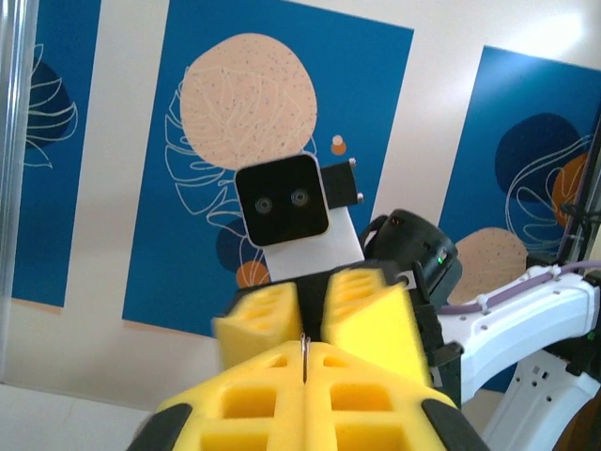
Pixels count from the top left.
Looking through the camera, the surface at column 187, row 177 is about 65.8 centimetres away.
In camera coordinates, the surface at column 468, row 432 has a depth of 5.6 centimetres.
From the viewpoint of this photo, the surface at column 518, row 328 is 32.5 centimetres away.
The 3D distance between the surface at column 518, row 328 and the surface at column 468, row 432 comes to 32.3 centimetres.
